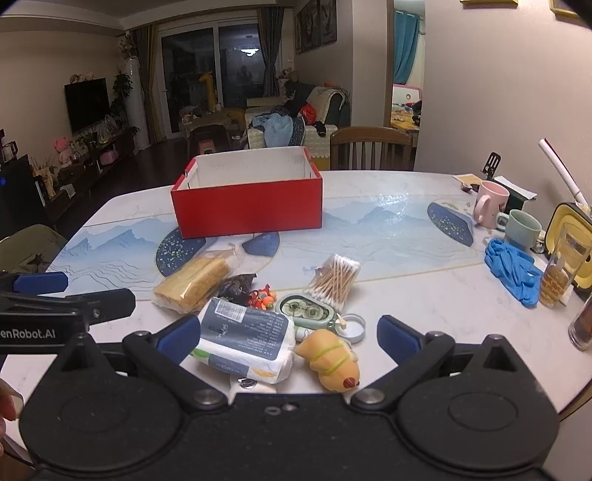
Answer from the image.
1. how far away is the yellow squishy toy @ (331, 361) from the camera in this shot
approximately 10.5 inches
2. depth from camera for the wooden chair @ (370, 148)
approximately 52.0 inches
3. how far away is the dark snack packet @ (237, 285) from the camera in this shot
approximately 14.6 inches
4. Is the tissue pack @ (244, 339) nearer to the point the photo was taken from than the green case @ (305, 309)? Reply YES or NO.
YES
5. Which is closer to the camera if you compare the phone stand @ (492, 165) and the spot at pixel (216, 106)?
the phone stand @ (492, 165)
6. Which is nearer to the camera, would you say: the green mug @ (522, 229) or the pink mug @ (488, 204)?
the green mug
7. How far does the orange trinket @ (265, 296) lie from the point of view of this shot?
approximately 14.9 inches
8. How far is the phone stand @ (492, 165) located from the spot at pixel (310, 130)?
approximately 59.0 inches
